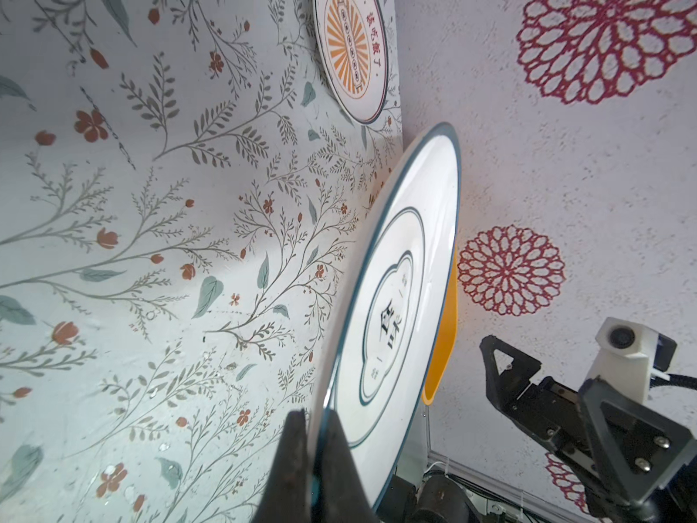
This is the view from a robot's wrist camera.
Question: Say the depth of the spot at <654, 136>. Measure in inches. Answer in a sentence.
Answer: Relative to the camera, the spot at <654, 136> sits at a depth of 18.4 in.

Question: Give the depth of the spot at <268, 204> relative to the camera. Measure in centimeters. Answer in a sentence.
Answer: The range from the camera to the spot at <268, 204> is 27.2 cm.

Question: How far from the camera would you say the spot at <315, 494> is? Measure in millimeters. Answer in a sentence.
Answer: Along the camera's viewing axis, the spot at <315, 494> is 66 mm out.

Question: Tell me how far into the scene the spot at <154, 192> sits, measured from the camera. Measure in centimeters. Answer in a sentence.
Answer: The distance between the lens and the spot at <154, 192> is 18.1 cm.

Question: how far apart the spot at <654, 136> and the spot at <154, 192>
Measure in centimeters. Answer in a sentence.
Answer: Measured point to point, the spot at <654, 136> and the spot at <154, 192> are 63.3 cm apart.

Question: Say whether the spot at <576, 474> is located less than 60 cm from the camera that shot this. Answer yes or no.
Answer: yes

